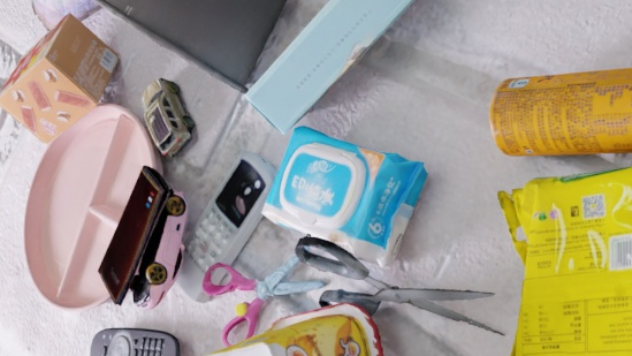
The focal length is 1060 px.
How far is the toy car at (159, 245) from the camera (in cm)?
101.3
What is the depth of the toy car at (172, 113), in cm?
108.6
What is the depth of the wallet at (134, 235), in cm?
102.7
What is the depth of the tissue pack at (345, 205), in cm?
87.7
